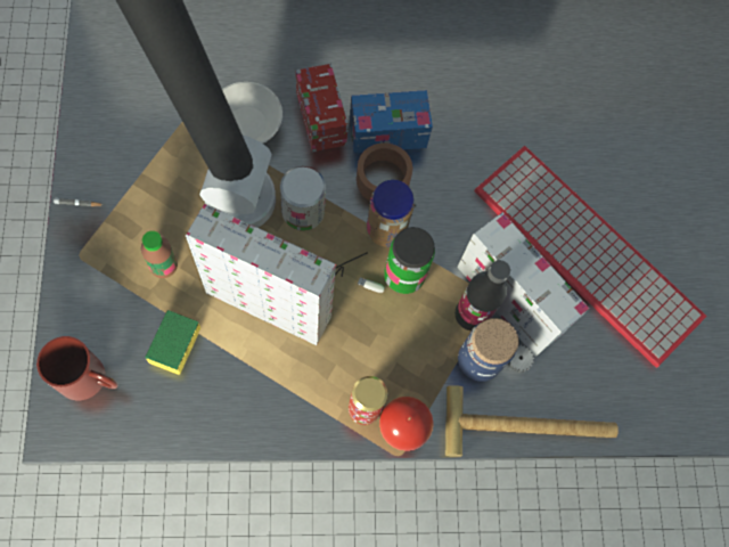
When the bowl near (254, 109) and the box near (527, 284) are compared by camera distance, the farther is the bowl.
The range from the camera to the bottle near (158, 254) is 4.6 feet.
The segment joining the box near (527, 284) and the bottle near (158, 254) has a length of 1.9 feet.
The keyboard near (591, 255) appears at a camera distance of 5.0 feet.
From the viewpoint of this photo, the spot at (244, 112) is 5.2 feet away.
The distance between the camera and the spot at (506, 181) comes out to 5.1 feet.
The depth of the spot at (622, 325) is 4.9 feet.
